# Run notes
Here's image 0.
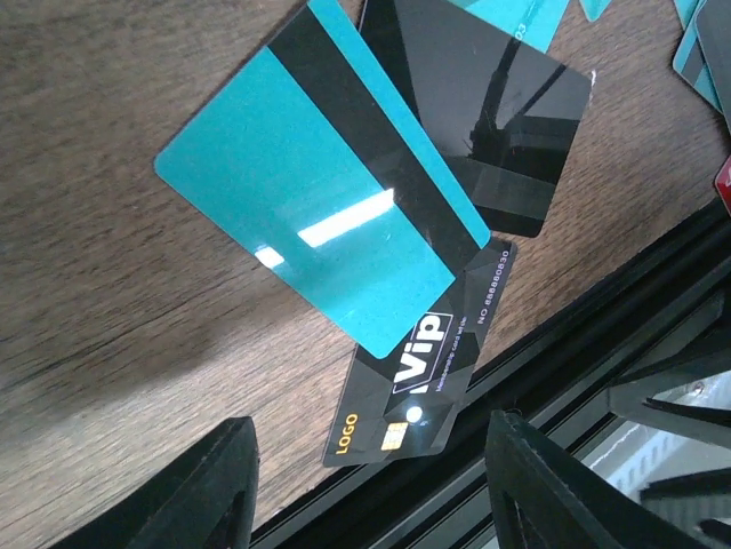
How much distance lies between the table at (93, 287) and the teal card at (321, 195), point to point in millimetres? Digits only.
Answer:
55
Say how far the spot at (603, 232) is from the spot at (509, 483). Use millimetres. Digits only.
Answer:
133
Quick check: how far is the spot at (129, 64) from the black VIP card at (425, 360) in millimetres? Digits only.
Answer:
116
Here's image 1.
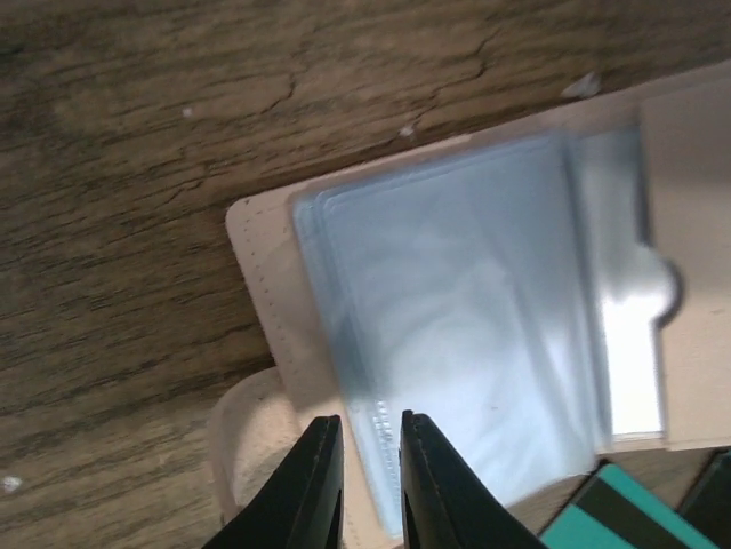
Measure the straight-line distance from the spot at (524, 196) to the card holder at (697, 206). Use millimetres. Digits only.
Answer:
43
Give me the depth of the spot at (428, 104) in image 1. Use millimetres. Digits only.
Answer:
104
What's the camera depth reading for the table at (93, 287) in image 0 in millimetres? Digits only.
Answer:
94
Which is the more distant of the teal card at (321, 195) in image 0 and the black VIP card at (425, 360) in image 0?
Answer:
black VIP card
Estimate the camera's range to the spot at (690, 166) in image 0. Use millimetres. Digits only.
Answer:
194
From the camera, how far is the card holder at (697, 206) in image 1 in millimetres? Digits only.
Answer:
109
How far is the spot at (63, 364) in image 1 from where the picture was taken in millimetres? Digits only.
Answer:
97
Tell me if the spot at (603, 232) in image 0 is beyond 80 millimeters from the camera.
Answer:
yes
